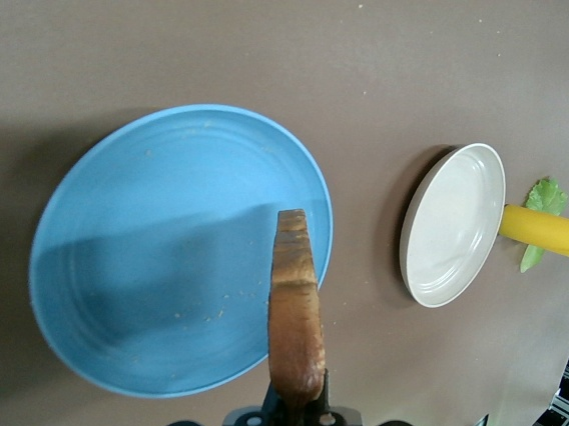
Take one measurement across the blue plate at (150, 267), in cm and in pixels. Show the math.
Physical size ≈ 19.6 cm
Edge pixels: (84, 377), (272, 121)
Size in the image = √((272 - 84)² + (377 - 121)²) = 318 px
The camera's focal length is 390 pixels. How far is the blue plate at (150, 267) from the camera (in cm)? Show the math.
Depth = focal length · physical size / size in the image = 390 · 19.6 / 318 = 24.0 cm
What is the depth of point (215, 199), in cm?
26.5
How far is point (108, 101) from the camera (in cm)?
21.2
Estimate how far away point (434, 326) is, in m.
0.553
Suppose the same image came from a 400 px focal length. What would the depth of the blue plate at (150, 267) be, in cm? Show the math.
Depth = focal length · physical size / size in the image = 400 · 19.6 / 318 = 24.7 cm
